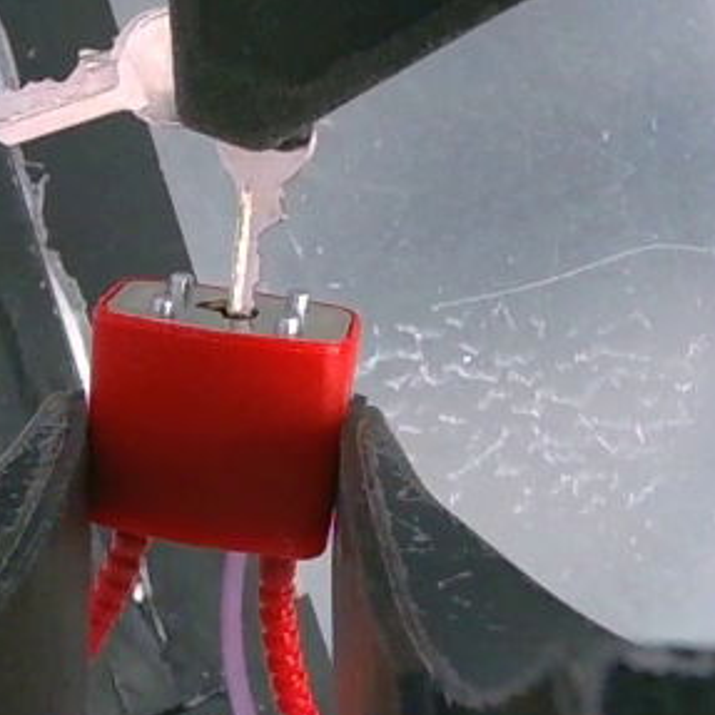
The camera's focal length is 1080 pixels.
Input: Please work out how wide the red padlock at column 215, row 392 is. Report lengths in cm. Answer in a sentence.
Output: Width-wise, the red padlock at column 215, row 392 comes in at 3.2 cm.
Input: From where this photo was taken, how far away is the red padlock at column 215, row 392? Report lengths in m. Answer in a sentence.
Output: The range from the camera to the red padlock at column 215, row 392 is 0.131 m.
